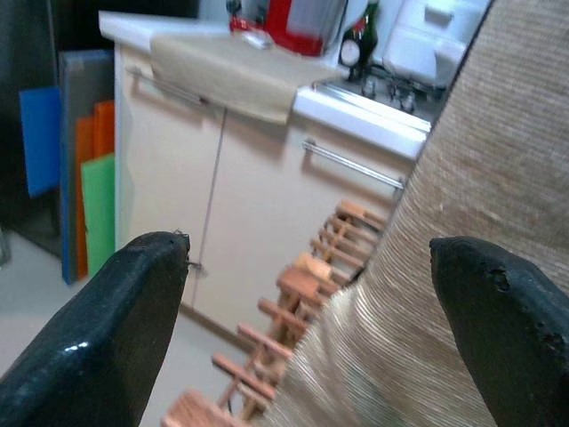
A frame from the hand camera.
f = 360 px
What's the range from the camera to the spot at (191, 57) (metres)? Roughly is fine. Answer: Approximately 0.69 m
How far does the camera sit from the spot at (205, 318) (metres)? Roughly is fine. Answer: Approximately 1.13 m
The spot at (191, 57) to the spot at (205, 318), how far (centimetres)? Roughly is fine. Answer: Approximately 78 cm
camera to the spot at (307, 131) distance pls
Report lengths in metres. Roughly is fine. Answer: Approximately 0.67 m
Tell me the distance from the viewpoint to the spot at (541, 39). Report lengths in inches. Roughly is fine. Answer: Approximately 4 in
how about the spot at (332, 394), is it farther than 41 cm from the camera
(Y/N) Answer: N
